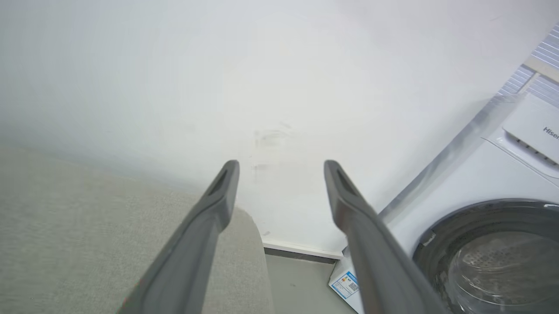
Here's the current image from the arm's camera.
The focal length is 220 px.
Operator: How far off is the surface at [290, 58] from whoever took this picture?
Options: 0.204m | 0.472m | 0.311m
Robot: 0.472m
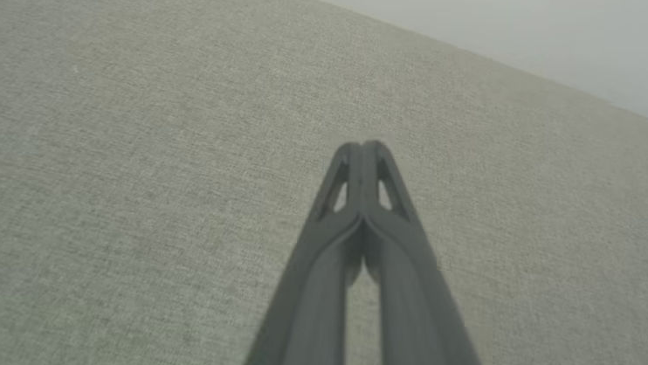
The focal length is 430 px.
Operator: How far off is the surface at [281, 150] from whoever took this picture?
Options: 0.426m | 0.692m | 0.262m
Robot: 0.262m
